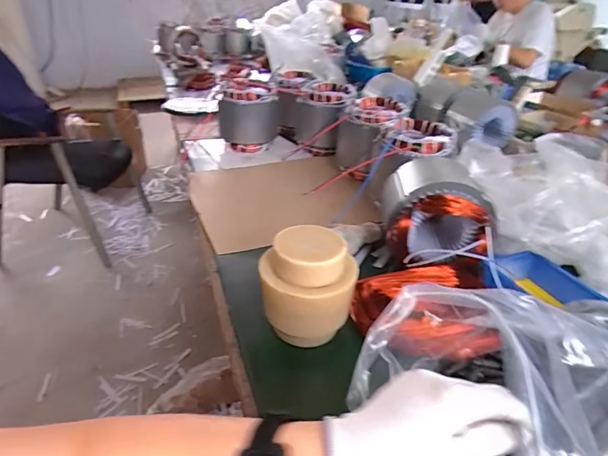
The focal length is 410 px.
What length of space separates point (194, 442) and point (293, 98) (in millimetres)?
980

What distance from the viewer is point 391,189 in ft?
2.306

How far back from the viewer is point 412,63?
5.796 ft

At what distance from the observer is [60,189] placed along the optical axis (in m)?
2.490

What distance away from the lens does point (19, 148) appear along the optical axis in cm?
174.7

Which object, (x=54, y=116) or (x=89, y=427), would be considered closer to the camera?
(x=89, y=427)

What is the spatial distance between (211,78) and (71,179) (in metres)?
0.821

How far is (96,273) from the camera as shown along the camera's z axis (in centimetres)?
202.0

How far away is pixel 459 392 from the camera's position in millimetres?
267

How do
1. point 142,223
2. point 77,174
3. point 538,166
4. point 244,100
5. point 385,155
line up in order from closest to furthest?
point 538,166
point 385,155
point 244,100
point 77,174
point 142,223

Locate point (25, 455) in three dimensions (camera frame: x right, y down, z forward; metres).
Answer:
(-0.178, 0.146, 0.263)

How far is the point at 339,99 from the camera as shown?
3.550 feet

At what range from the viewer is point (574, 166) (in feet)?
1.898

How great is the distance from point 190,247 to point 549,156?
1802 millimetres

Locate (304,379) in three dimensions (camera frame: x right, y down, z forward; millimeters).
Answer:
(1, 197, 535)

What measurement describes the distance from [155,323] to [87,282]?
0.536m

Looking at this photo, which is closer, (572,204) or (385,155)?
(572,204)

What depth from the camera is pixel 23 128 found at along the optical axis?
1.870 metres

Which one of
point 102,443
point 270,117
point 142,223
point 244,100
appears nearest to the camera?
point 102,443

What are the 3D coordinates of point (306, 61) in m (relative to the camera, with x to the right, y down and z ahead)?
(0.014, -0.808, 1.986)

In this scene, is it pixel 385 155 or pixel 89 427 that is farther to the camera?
pixel 385 155

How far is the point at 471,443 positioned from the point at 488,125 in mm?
1067

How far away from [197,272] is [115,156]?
72.7 centimetres
